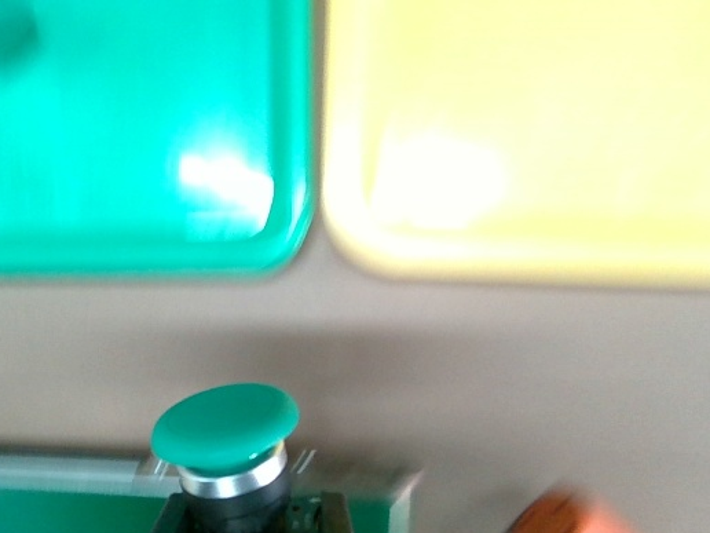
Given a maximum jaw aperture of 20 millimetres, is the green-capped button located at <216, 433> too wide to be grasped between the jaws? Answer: Yep.
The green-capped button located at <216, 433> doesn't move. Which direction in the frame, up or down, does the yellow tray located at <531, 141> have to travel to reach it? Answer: down
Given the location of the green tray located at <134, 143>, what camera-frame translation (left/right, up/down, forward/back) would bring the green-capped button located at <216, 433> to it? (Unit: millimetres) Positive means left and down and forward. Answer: [+62, -120, +136]
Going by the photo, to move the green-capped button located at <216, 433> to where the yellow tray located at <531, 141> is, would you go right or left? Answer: right
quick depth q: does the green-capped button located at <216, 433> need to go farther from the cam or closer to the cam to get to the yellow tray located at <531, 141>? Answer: farther
